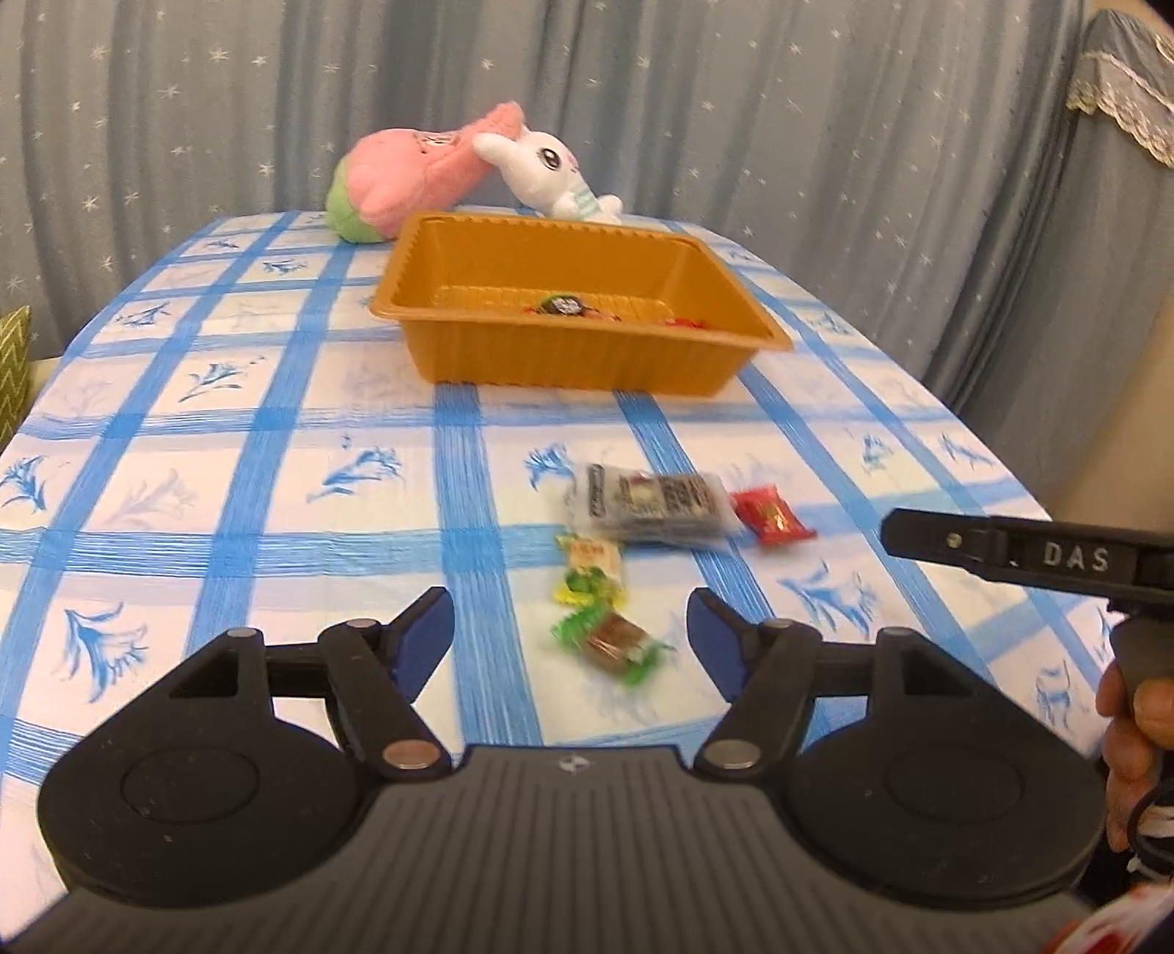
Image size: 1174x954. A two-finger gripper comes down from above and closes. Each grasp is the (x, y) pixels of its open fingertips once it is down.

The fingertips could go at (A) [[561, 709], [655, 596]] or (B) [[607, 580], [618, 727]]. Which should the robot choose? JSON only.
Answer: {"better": "A", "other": "blocked"}

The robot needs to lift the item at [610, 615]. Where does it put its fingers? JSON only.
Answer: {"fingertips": [[531, 627], [679, 660]]}

